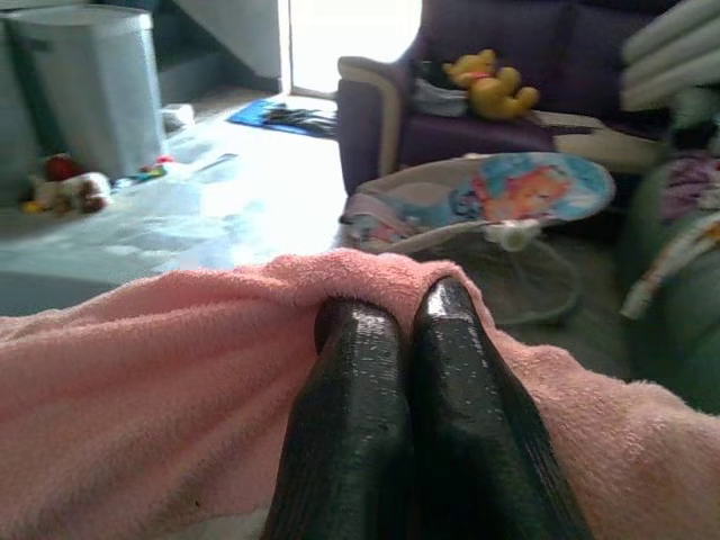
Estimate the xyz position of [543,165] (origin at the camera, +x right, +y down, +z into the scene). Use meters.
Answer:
(0.521, -0.289, 1.305)

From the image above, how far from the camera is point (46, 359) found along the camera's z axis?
0.327 ft

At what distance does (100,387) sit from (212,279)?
3.3 centimetres

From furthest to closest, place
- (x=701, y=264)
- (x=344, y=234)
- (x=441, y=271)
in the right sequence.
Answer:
(x=344, y=234) > (x=701, y=264) > (x=441, y=271)

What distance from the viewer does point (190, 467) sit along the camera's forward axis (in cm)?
9.2

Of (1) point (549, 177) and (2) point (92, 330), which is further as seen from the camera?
(1) point (549, 177)

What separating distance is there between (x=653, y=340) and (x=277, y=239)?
107.3cm

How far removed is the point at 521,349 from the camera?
0.101 meters

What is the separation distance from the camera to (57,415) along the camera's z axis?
97 mm

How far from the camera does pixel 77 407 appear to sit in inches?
3.83

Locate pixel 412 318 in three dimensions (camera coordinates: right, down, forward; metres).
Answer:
(0.009, 0.009, 0.079)

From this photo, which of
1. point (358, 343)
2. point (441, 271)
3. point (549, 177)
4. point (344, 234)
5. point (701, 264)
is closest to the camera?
point (358, 343)

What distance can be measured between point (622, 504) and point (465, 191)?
1.343 m

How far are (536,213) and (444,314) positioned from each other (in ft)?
3.922

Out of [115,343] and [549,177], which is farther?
[549,177]

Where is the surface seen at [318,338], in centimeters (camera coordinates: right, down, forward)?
(-0.8, 1.3, 8.3)

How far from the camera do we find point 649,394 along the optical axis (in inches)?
3.39

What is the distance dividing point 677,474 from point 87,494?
10.4cm

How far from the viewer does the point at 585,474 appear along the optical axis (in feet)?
0.242

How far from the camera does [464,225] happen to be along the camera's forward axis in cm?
108.7

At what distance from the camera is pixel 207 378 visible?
9.7 cm

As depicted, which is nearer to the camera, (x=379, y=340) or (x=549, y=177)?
(x=379, y=340)

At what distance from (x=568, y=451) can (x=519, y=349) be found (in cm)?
2.7
